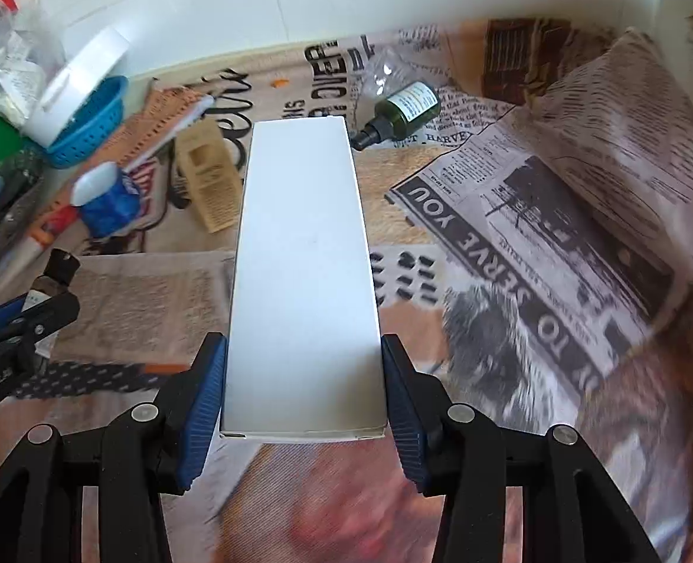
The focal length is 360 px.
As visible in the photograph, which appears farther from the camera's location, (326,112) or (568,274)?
(326,112)

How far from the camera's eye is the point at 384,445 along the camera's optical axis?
6.88 inches

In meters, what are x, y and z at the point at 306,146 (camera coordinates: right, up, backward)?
(-0.016, 0.057, -0.147)

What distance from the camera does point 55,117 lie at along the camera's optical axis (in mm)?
261

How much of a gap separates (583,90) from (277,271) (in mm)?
311

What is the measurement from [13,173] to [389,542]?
49.4cm

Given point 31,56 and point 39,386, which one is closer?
point 39,386

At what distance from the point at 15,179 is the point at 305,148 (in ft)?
1.224

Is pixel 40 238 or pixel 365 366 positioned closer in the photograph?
pixel 365 366

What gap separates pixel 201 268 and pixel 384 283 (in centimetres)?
12.9

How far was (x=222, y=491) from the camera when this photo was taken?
16.6cm

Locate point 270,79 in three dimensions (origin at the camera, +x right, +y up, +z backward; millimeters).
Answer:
(-85, 239, -378)

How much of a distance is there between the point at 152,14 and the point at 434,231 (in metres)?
0.420

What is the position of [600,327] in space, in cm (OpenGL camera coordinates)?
(16.4, -3.2, -19.1)

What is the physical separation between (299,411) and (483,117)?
309mm

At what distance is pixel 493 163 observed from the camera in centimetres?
27.2

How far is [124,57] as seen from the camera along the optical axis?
354 mm

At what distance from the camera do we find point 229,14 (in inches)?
12.68

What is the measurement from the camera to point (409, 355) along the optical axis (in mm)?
200

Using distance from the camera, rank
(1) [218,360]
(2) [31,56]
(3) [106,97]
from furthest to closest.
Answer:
(3) [106,97]
(2) [31,56]
(1) [218,360]

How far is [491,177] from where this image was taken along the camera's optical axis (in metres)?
0.264

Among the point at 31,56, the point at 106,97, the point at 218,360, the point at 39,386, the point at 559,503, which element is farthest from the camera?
the point at 106,97

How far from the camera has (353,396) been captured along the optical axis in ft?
0.329
